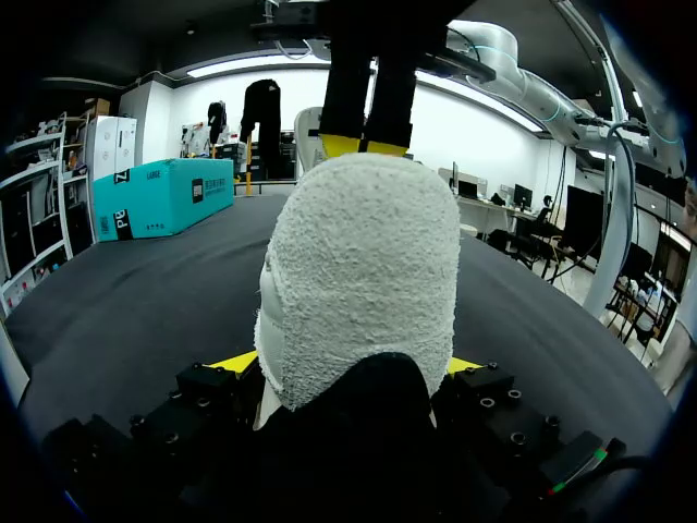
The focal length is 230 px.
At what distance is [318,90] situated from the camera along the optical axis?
2515 mm

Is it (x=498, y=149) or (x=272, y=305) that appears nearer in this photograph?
(x=272, y=305)

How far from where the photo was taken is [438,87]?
8.112ft

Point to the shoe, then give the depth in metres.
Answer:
[359, 272], 0.057 metres

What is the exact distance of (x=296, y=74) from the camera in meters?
2.363

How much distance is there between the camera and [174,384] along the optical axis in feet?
0.327

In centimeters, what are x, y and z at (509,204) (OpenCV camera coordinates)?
(281.1, -108.8, 314.9)

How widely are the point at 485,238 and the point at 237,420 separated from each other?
177.58 inches

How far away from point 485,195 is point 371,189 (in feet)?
13.724

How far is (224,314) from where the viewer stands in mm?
174

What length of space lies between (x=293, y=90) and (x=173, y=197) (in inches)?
125.37

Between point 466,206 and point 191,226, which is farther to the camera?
point 466,206

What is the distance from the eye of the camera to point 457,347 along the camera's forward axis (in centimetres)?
15.7

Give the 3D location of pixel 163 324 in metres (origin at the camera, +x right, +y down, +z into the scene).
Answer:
(-0.156, 0.049, 0.146)

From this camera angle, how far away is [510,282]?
0.276 m

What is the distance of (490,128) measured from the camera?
2.864 m

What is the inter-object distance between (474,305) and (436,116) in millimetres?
3711

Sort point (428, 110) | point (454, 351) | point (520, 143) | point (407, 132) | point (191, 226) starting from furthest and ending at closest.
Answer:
point (520, 143) → point (428, 110) → point (191, 226) → point (454, 351) → point (407, 132)
